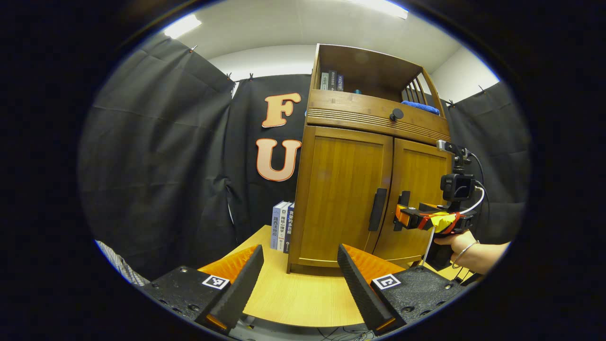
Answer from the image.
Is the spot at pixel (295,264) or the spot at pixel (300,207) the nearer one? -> spot at pixel (300,207)
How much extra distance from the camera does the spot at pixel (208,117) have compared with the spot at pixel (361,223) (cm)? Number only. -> 41.8
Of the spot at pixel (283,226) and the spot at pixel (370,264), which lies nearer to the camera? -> spot at pixel (370,264)
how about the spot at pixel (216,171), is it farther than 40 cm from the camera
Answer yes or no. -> yes
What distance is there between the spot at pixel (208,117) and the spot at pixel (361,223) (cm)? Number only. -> 108.1
